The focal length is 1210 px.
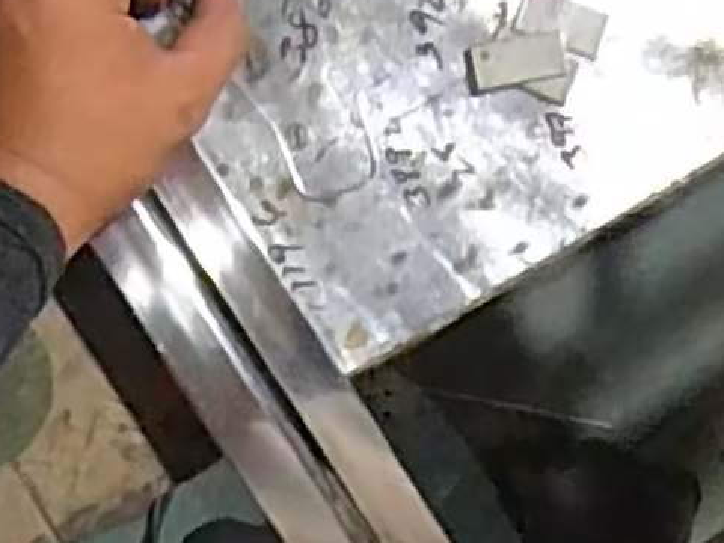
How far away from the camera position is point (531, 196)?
20.62 inches

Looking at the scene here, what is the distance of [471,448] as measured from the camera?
1.286 metres

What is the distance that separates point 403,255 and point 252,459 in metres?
0.110

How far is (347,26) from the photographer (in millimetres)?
516

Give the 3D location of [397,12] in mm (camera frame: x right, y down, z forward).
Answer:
(16, -112, 515)

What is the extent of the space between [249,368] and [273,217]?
7.1 cm

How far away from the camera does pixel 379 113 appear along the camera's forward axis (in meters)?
0.520

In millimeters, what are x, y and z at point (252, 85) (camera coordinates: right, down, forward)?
(-47, -80, 519)

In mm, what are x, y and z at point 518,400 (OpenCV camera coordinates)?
(168, 137, 1292)

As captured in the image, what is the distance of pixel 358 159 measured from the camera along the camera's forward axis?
1.712ft

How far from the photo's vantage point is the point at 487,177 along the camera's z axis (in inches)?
20.63

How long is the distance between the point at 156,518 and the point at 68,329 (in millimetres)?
843

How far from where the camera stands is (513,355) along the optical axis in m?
1.284

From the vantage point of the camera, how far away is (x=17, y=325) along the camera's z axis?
1.340ft

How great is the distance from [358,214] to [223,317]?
7.6cm

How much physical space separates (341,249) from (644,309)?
83.0 cm

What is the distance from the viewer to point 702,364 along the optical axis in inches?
51.91

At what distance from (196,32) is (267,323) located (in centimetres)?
12.6
